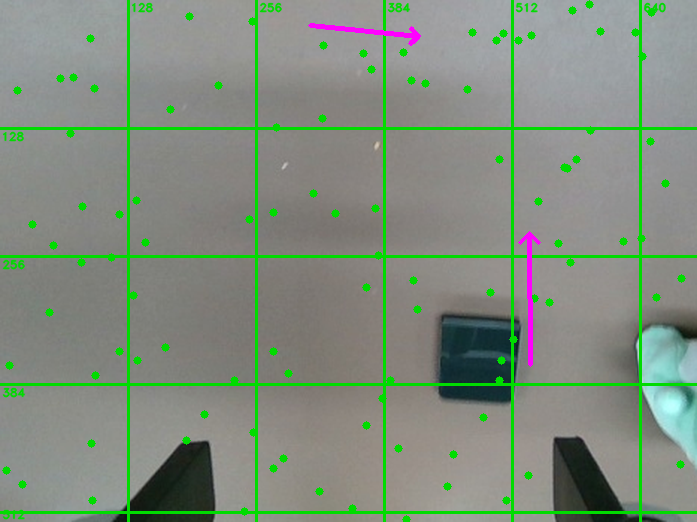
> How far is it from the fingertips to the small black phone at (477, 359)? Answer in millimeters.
371 millimetres
